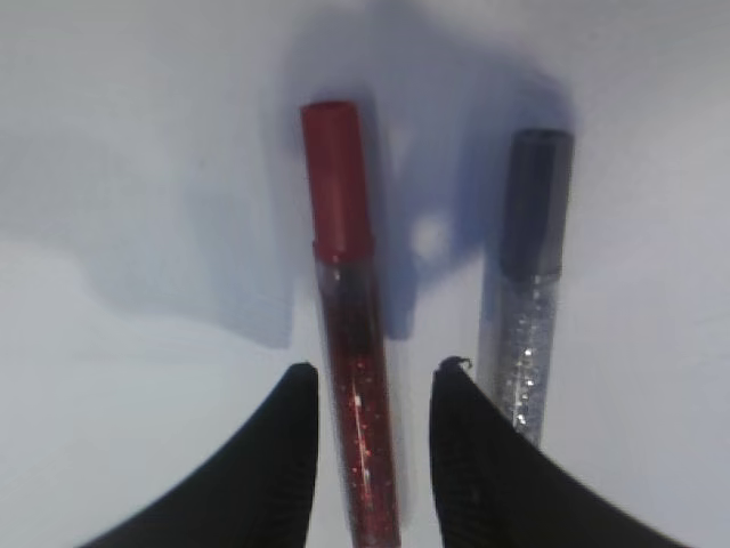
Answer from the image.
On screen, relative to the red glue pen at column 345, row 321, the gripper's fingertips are lower.
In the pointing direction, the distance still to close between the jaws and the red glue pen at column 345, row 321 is 1.4 centimeters.
